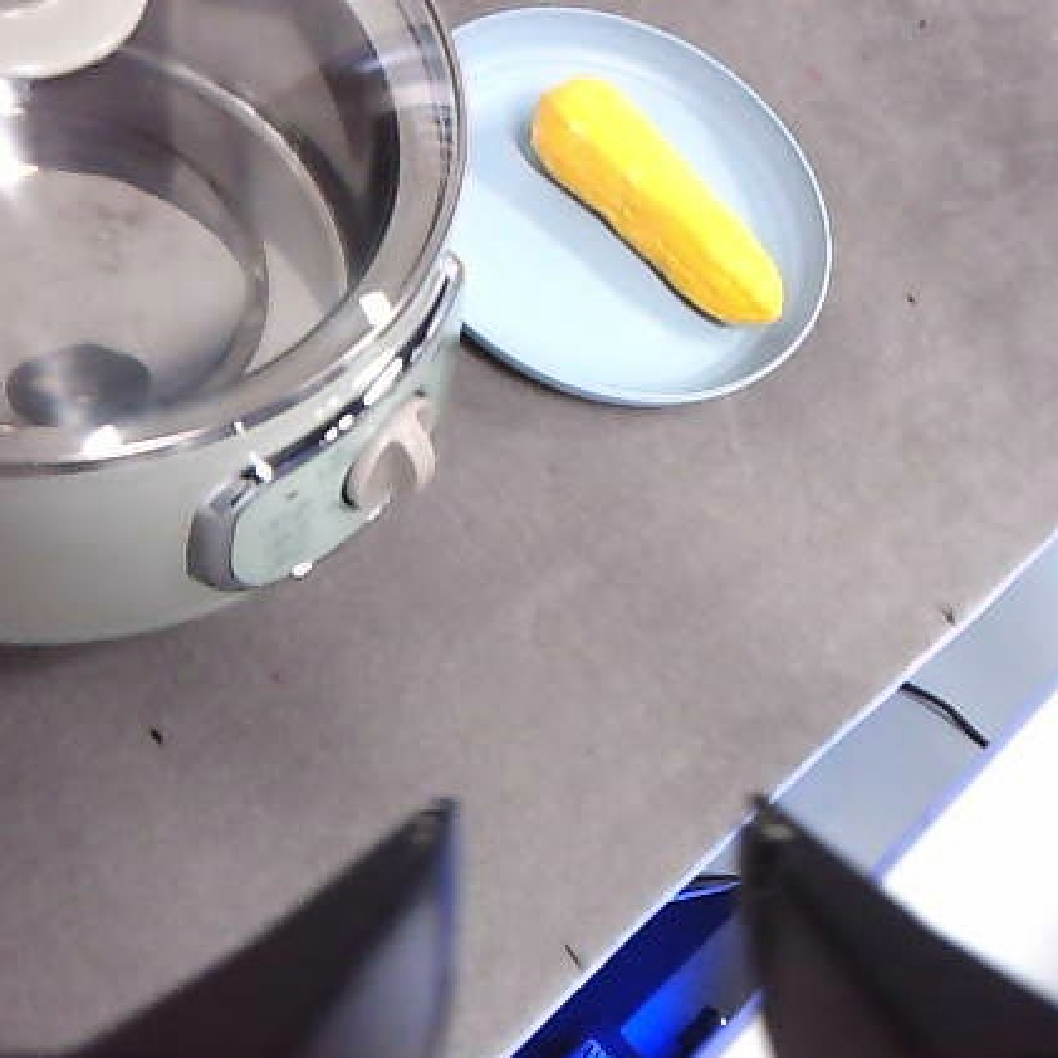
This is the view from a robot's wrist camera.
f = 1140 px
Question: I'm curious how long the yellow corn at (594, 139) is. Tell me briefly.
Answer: About 13.3 centimetres.

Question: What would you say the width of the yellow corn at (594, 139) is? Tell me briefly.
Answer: roughly 3.9 centimetres

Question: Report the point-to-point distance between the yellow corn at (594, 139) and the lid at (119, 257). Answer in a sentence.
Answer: They're about 19.7 centimetres apart.

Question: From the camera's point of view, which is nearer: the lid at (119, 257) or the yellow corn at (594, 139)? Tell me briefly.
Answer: The lid.

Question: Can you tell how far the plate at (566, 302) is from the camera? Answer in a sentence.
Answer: The depth is 47.4 centimetres.

